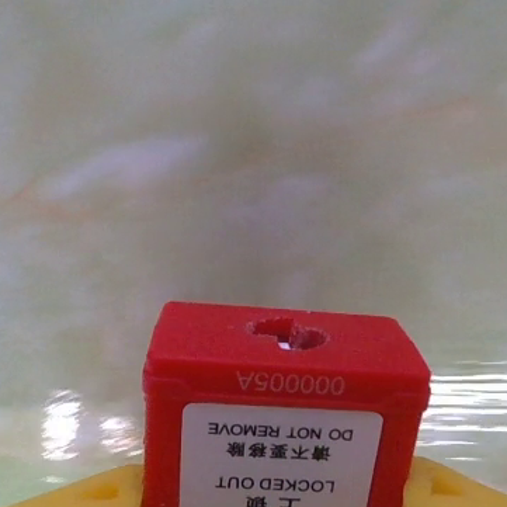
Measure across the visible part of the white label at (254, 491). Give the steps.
Actual size ≈ 2.6 cm
Endpoints: (181, 488), (367, 496)
Size in pixels = √((367 - 181)² + (496 - 488)²) = 186 px
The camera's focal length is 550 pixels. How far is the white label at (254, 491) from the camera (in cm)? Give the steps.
Distance = focal length × actual size / size in pixels = 550 × 2.6 / 186 = 7.7 cm
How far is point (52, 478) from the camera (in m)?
0.12
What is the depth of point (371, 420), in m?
0.07
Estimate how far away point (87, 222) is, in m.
0.10
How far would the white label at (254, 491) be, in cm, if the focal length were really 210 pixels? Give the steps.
Distance = focal length × actual size / size in pixels = 210 × 2.6 / 186 = 2.9 cm
